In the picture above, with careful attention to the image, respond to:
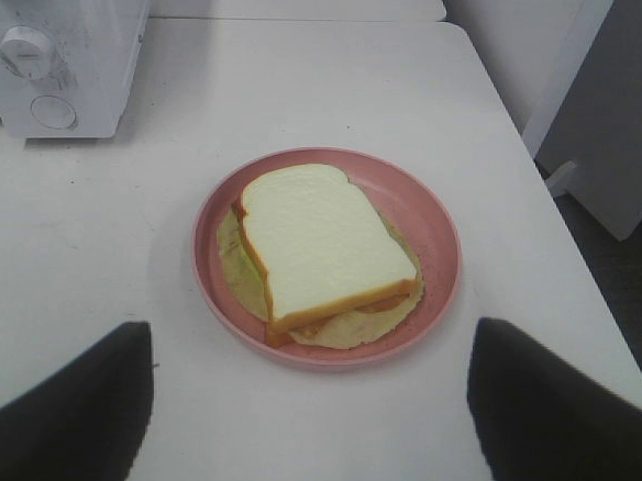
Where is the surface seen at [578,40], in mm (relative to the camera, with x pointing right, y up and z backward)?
(241, 188, -515)

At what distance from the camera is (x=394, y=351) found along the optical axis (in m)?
0.37

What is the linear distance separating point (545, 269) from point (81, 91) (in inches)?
16.30

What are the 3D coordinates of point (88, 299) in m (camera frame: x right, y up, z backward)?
(-0.173, -0.044, -0.410)

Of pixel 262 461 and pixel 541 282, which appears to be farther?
pixel 541 282

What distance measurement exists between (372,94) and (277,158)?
6.97 inches

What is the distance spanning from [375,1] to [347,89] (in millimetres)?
205

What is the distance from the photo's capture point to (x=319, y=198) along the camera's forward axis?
0.42 metres

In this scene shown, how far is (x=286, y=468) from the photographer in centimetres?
34.3

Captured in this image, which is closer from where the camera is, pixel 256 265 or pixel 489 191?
pixel 256 265

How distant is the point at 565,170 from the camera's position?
133.7 centimetres

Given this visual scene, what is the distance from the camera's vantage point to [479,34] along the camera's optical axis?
2.309ft

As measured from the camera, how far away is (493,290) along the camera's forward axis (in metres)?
0.44

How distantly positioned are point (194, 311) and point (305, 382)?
3.89 inches

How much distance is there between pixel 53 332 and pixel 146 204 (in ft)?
0.43

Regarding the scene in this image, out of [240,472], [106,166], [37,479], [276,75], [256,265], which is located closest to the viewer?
[37,479]

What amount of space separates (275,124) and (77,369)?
0.48 metres

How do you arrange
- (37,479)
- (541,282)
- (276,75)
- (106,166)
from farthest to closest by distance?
(276,75)
(106,166)
(541,282)
(37,479)

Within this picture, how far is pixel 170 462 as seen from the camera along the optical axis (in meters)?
0.34

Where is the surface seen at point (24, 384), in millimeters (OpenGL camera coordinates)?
(-195, -95, -367)

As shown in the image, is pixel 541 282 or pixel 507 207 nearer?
pixel 541 282

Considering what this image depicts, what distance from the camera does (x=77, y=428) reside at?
8.4 centimetres

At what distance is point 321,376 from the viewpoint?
382 mm
